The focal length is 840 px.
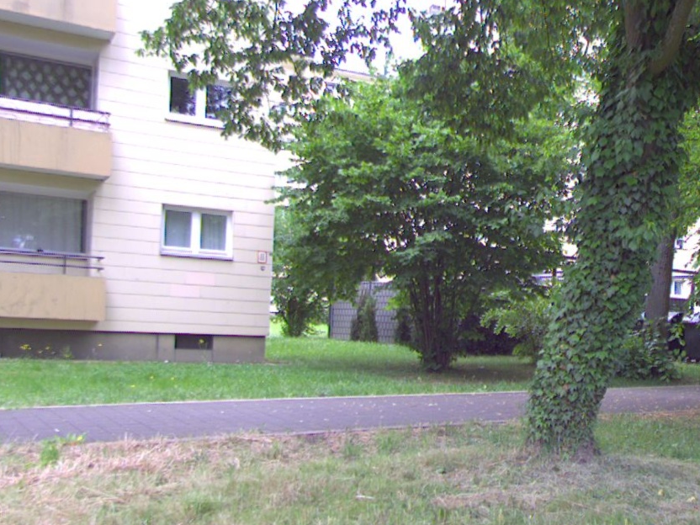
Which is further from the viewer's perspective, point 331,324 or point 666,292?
point 331,324

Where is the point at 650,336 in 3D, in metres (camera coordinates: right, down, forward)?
(6.34, 1.50, 16.95)

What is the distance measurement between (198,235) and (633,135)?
13.4 metres

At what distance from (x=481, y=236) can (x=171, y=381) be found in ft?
27.9

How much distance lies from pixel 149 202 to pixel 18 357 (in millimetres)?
3921

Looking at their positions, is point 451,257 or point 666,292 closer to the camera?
point 451,257

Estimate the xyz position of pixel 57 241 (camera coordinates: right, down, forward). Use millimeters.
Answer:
(-5864, -390, 17860)

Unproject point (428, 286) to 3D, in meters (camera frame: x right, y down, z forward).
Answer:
(1.98, 0.57, 20.70)

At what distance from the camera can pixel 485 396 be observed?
458 inches

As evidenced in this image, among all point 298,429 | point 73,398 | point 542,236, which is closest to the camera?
point 542,236

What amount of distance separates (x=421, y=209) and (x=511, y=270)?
418cm

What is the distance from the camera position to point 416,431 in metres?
8.51

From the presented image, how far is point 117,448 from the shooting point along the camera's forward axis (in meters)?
6.91

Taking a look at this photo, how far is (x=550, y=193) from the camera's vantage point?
21.4 feet

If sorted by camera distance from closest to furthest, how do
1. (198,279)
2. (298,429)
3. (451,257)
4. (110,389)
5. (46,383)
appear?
1. (298,429)
2. (110,389)
3. (46,383)
4. (451,257)
5. (198,279)

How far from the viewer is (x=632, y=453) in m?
7.24

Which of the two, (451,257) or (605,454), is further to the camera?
(451,257)

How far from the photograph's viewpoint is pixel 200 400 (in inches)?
409

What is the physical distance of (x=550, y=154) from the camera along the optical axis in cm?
600

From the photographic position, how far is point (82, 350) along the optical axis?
55.5 ft

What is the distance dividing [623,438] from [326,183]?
942cm

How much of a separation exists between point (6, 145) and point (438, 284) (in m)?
8.54

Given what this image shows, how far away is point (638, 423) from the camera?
31.3 feet
